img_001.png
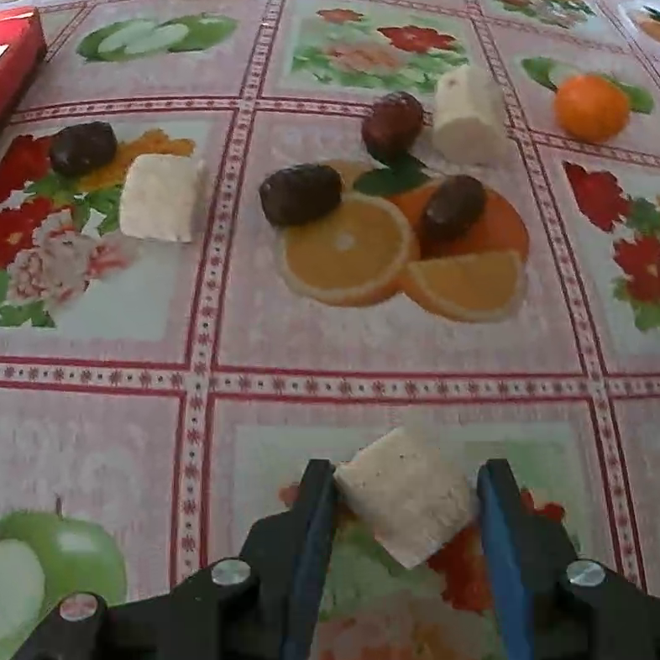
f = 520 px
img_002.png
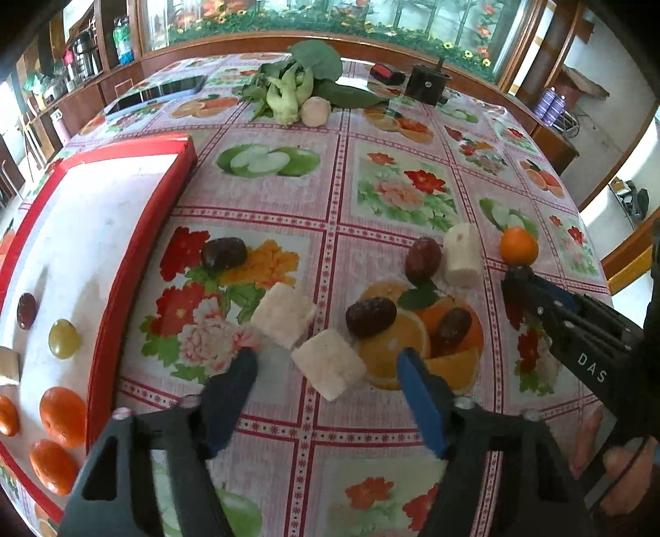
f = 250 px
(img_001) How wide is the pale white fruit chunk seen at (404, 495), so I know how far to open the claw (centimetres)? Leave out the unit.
2.7

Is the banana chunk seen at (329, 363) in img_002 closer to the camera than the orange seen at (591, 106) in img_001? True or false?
true

